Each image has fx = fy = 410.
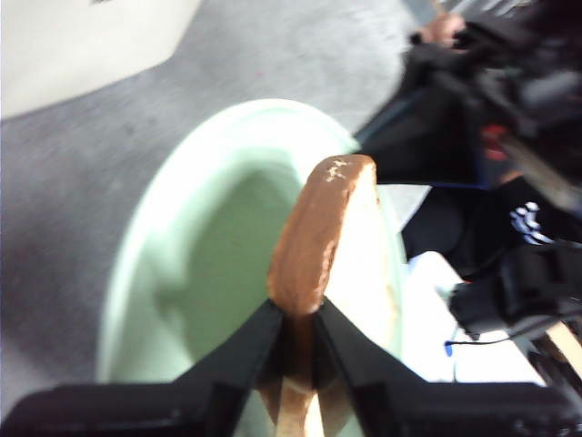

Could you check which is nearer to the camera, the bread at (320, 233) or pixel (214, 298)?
The bread at (320, 233) is closer.
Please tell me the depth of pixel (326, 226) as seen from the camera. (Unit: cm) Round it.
It's roughly 12 centimeters from the lens.
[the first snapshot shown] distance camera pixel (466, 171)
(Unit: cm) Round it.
Approximately 21 centimeters.
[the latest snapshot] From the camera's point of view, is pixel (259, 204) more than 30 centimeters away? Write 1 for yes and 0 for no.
0
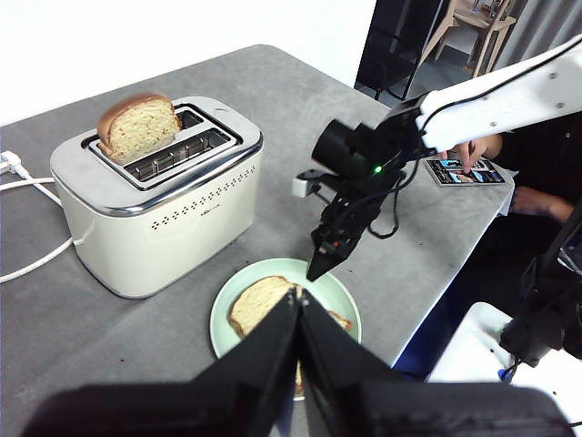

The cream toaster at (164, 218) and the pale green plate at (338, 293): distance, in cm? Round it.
approx 27 centimeters
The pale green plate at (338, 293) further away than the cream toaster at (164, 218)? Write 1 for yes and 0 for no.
1
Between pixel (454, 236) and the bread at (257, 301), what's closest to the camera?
The bread at (257, 301) is closer.
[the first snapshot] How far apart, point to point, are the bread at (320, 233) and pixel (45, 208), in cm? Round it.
The distance is about 25 centimeters.
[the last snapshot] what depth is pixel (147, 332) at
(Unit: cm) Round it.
Approximately 53 centimeters.
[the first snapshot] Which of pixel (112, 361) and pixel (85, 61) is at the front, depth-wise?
It's pixel (112, 361).
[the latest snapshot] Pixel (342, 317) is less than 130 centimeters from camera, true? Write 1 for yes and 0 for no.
1
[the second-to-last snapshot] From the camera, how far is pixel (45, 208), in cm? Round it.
Roughly 29 centimeters from the viewpoint.
